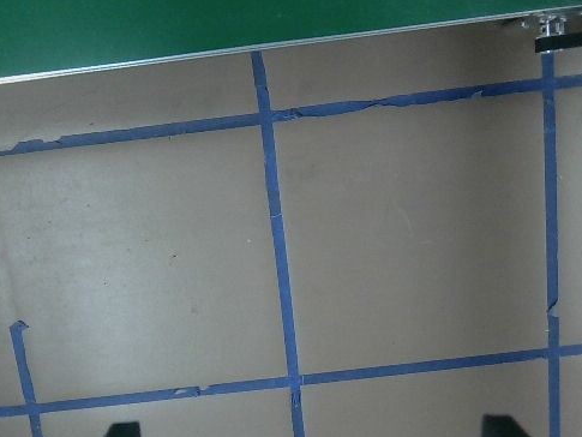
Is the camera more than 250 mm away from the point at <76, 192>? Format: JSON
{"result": true}
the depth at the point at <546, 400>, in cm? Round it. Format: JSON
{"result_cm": 53}
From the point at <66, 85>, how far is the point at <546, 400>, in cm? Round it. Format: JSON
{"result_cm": 52}
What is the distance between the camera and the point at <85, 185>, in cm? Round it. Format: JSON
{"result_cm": 47}
